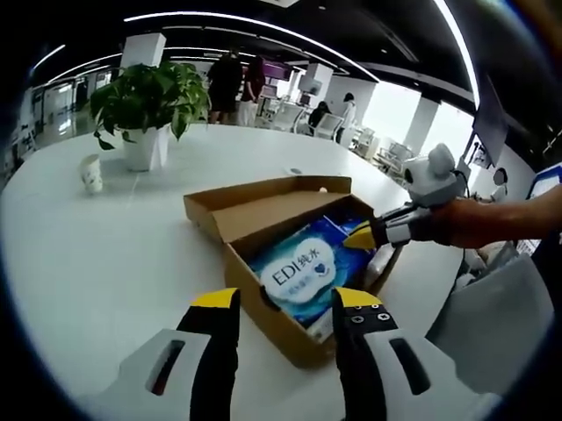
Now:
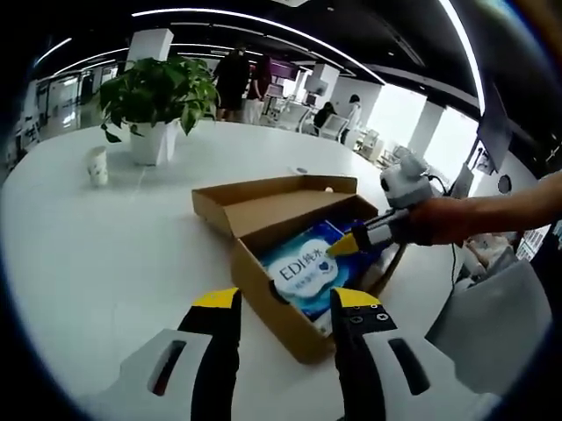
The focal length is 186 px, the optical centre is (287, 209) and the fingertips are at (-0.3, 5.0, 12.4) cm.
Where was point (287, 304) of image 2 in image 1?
[279, 311]
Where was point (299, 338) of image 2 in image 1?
[293, 344]
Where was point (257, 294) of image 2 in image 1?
[250, 299]
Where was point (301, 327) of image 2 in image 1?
[295, 334]
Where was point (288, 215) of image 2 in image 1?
[281, 217]
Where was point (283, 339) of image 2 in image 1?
[278, 345]
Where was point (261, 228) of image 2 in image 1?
[251, 232]
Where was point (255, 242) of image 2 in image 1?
[247, 247]
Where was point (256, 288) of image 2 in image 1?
[249, 294]
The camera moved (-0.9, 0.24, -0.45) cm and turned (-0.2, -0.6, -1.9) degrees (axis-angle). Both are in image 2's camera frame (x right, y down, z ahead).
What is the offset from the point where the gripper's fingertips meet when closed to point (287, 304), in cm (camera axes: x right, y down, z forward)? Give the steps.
In image 1: (279, 311)
Lens distortion: too large to triangulate
Depth ≈ 15.9 cm
Right of the camera ≈ 0.0 cm
Down from the camera ≈ 9.0 cm
From the fingertips = (right, down, depth) - fingertips = (0.0, 9.0, 15.9) - (-0.3, 5.0, 12.4) = (0.3, 4.0, 3.5) cm
Between the fingers? no
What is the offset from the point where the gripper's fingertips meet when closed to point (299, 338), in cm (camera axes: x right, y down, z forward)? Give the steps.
In image 1: (293, 344)
Lens distortion: too large to triangulate
Depth ≈ 15.7 cm
Right of the camera ≈ 1.2 cm
Down from the camera ≈ 13.3 cm
From the fingertips = (right, down, depth) - fingertips = (1.2, 13.3, 15.7) - (-0.3, 5.0, 12.4) = (1.5, 8.3, 3.3) cm
Between the fingers? no
